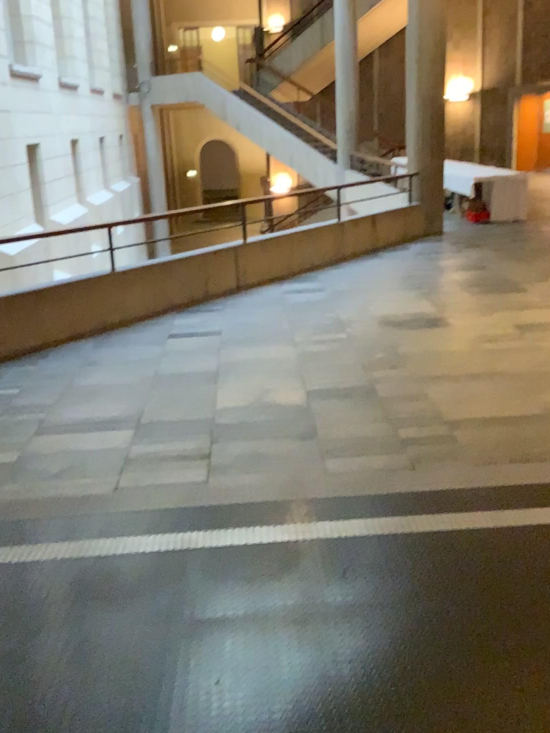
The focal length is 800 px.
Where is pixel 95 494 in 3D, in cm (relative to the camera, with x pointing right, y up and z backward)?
(-87, -62, -393)

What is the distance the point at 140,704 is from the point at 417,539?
4.48ft

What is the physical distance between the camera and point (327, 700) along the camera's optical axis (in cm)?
234

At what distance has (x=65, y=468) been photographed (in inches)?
168

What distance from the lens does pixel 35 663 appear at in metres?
2.60

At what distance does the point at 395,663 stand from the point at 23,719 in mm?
1101

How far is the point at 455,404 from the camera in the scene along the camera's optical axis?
4.82 meters

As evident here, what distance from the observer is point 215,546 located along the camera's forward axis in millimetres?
3306

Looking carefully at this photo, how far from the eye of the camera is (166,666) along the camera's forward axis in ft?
8.32

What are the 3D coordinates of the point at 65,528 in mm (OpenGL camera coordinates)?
(-918, -708, -3559)

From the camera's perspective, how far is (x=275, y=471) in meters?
4.09

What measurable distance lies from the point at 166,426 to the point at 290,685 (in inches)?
97.5

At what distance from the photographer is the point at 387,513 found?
354 centimetres

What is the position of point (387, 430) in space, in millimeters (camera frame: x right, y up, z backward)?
(636, -362, -4507)

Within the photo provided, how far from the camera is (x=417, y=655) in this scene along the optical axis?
2522 mm
